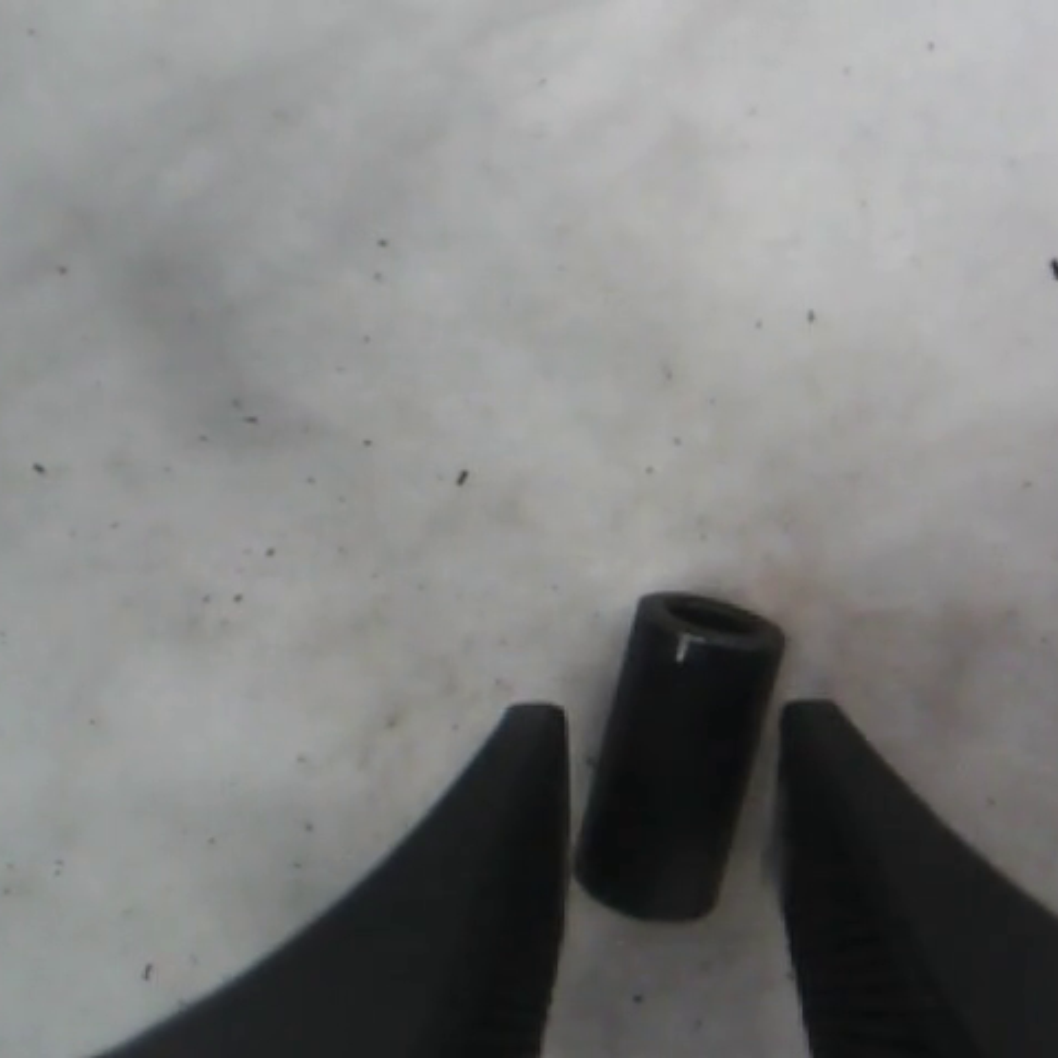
Question: For a 30 millimeters opening, is the black sleeve at (x=679, y=761) narrow enough? Yes or no?
Answer: Yes

Question: From where this photo was taken, how far away is the black sleeve at (x=679, y=761)? I need it in mm. Number only.
Answer: 120

Question: The black sleeve at (x=679, y=761) length? I need it in mm. Number only.
Answer: 37

